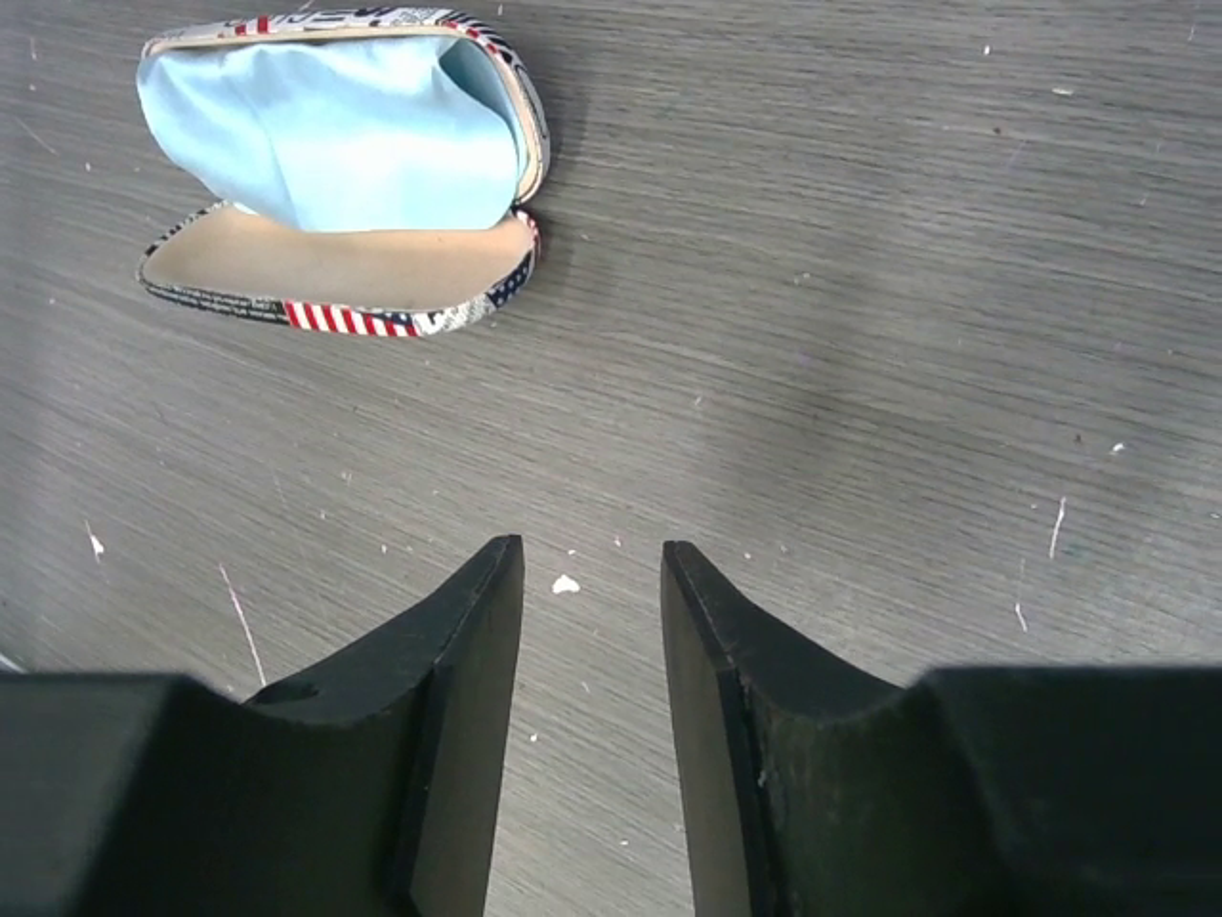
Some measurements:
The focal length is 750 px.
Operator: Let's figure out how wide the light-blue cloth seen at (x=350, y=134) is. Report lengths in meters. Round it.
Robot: Something like 0.06 meters.
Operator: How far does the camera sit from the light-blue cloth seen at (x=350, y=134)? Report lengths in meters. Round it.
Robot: Approximately 0.26 meters.
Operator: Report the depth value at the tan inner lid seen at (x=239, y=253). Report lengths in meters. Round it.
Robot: 0.27 meters from the camera.
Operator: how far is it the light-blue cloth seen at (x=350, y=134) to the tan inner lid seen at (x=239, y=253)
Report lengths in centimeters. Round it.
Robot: Best guess: 6 centimeters.
